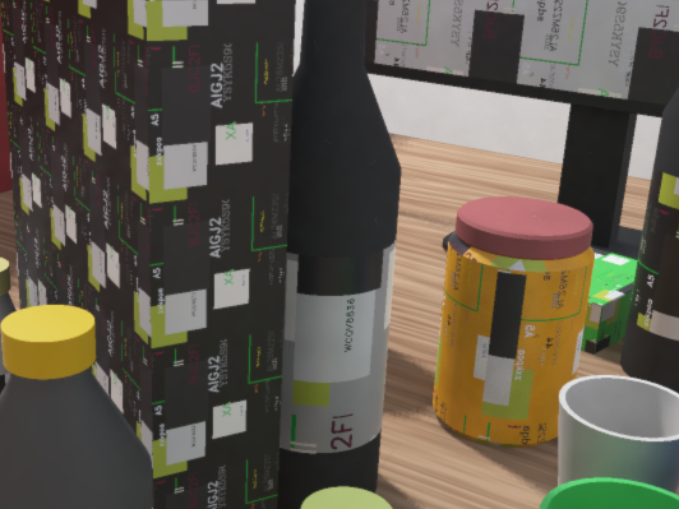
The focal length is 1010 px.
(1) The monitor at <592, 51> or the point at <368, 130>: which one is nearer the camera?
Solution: The point at <368, 130>.
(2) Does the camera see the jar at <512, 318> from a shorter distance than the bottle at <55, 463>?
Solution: No.
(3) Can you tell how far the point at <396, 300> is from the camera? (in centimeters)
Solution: About 83.8 centimetres.
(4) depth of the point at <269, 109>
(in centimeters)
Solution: About 37.1 centimetres.
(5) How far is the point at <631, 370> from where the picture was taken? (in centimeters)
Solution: About 72.6 centimetres.
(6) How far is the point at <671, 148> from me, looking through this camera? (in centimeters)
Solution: About 66.8 centimetres.
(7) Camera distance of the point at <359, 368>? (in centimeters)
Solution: About 51.9 centimetres.
